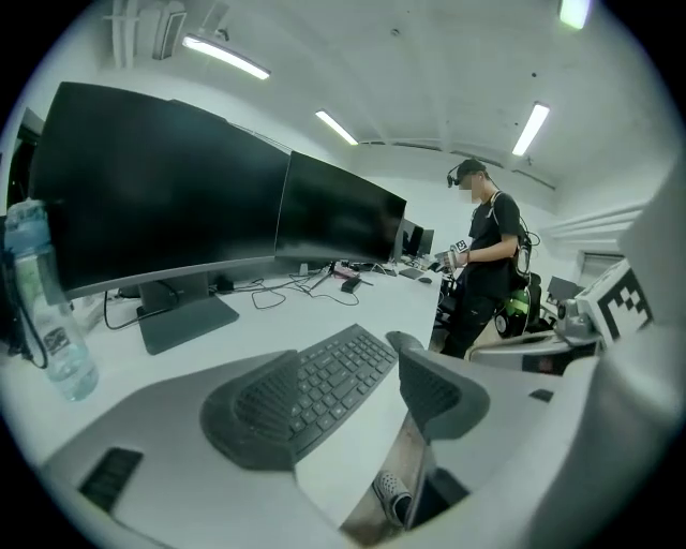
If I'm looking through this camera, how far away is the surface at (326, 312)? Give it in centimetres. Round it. 46 centimetres
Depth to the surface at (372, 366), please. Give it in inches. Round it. 11 inches
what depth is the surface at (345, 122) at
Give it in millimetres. 2998 millimetres
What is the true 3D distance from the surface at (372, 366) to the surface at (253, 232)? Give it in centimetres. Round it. 42 centimetres
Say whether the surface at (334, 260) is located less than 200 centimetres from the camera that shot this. Yes
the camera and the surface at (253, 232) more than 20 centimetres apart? Yes
